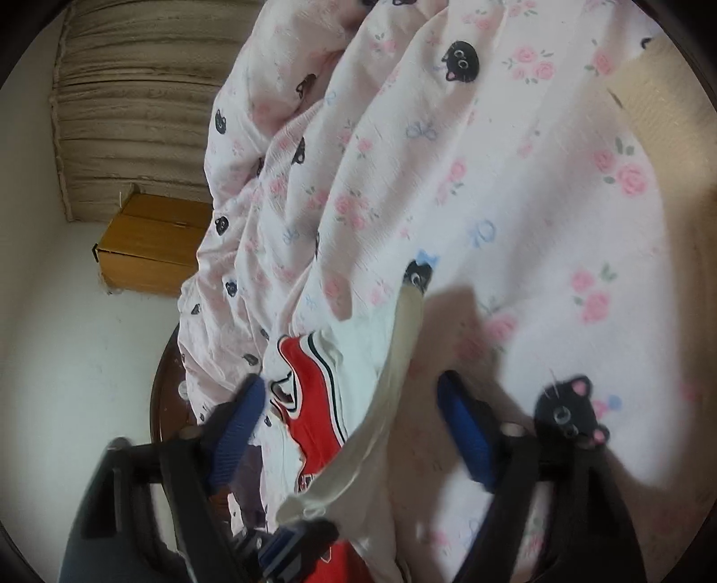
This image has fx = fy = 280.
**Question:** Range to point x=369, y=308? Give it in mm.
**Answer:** Close to 193 millimeters.

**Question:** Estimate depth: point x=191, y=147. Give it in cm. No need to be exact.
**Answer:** 150 centimeters, roughly.

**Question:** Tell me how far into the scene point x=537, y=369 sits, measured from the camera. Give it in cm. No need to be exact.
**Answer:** Roughly 8 centimeters.

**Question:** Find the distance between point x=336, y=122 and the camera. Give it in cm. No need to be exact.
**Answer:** 17 centimeters or so.

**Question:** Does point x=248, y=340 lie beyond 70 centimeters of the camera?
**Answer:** no

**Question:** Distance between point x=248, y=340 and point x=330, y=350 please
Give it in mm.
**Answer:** Somewhere around 270 millimeters.

